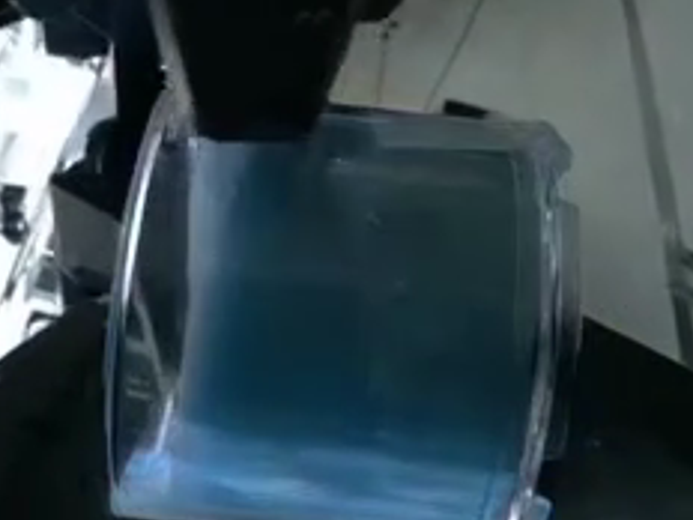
How far is the surface at x=554, y=234 from the surface at x=586, y=103? Measure in feet. Tell me briefly.
Answer: roughly 12.3 ft
Quick one: depth of the surface at x=586, y=103? Measure in feet. Tell me briefly.
Answer: Somewhere near 12.1 ft.
Is the surface at x=554, y=234 located more distant from the camera compared to the surface at x=598, y=222?
Answer: nope
Give me the direct distance from the surface at x=365, y=258 to the surface at x=13, y=273. Measure in feet. Tell me briefly.
Answer: 15.1 ft
Tell me which of the surface at x=377, y=234 and the surface at x=13, y=273 sits nearer to the lens. Tell me briefly.
Answer: It looks like the surface at x=377, y=234 is nearer.
Which sits in front relative to the camera, the surface at x=365, y=258 or the surface at x=634, y=261? Tell me briefly.
Answer: The nearer one is the surface at x=365, y=258.
Taking depth into account, what's the distance between the surface at x=634, y=261 and the surface at x=377, y=234? Measure in feet. Tell me briefly.
Answer: I get 9.9 ft.
